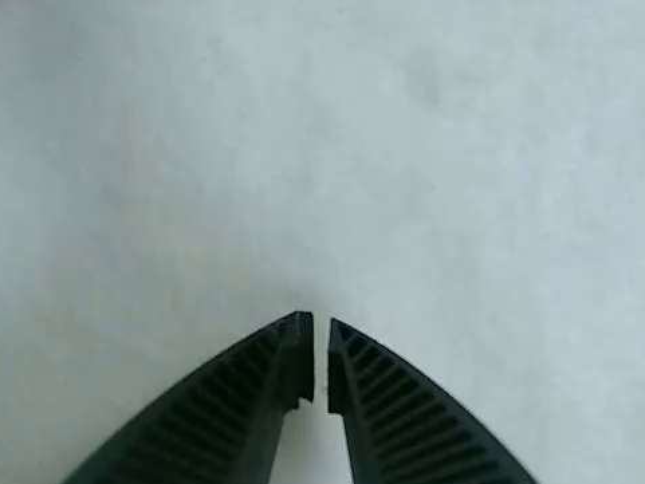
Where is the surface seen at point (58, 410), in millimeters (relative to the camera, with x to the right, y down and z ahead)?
(-60, 38, 140)

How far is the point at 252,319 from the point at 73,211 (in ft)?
0.16

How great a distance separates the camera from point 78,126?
5.77 inches

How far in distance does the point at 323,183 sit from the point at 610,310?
69mm

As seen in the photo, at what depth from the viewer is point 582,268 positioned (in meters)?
0.13

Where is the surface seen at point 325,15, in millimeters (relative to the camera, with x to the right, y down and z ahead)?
(1, -53, 143)

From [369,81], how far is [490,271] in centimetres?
5.2

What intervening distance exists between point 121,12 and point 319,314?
3.41 inches

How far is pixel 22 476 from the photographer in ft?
0.46

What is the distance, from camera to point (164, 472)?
9.0 cm

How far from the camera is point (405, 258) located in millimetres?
135

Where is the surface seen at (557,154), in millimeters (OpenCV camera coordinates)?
(53, -20, 134)

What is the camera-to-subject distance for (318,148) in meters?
0.14

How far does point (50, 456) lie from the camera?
139 millimetres

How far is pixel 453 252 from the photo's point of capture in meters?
0.13

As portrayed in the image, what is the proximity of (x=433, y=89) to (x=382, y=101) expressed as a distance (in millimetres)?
12

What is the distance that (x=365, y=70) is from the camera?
14.1 centimetres

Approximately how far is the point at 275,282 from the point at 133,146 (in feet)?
0.15
